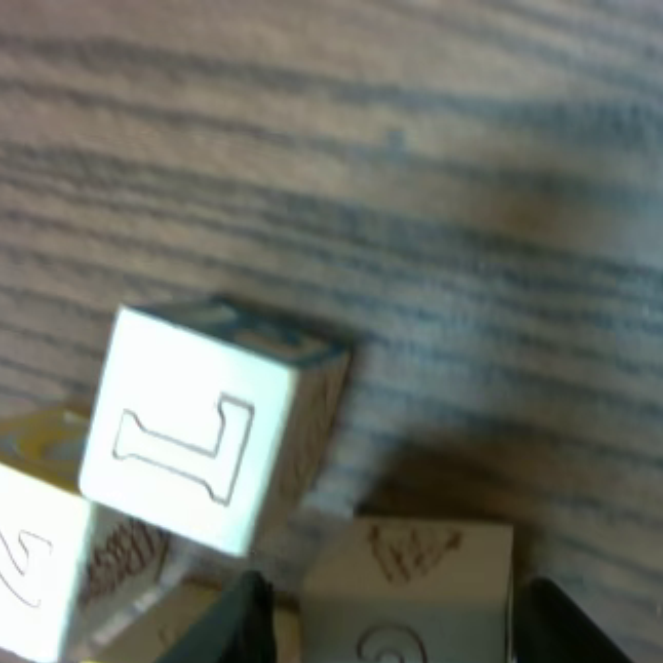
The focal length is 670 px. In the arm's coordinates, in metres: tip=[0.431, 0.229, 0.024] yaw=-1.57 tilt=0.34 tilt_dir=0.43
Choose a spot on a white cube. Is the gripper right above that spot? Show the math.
White cube: pixel (407, 583)
Going straight down, the gripper lands at: (411, 611)
Error right in the image ≈ -0.001 m
Error up in the image ≈ 0.003 m
Image right, in the arm's axes = (cos(yaw), sin(yaw)) = (cos(-1.57), sin(-1.57)) = (0.001, -1.000)
Image up, in the arm's axes = (-sin(yaw), cos(yaw)) = (1.000, 0.001)
Move = error right × image right + error up × image up = -0.001 × (0.001, -1.000) + 0.003 × (1.000, 0.001) = (0.003, 0.001) m
New position = tip + move = (0.431, 0.229) + (0.003, 0.001) = (0.434, 0.230) m
Length of the move = √(0.003² + 0.001²) = 0.003 m
Lined up (within 0.02 m)? 0.003 < 0.02, so yes
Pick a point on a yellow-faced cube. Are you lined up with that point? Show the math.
Yellow-faced cube: pixel (33, 561)
Going straight down, the gripper lands at: (411, 611)
Error right in the image ≈ -0.061 m
Error up in the image ≈ 0.002 m
Image right, in the arm's axes = (cos(yaw), sin(yaw)) = (cos(-1.57), sin(-1.57)) = (0.001, -1.000)
Image up, in the arm's axes = (-sin(yaw), cos(yaw)) = (1.000, 0.001)
Move = error right × image right + error up × image up = -0.061 × (0.001, -1.000) + 0.002 × (1.000, 0.001) = (0.002, 0.061) m
New position = tip + move = (0.431, 0.229) + (0.002, 0.061) = (0.433, 0.290) m
Length of the move = √(0.002² + 0.061²) = 0.061 m
Lined up (within 0.02 m)? 0.061 ≥ 0.02, so no
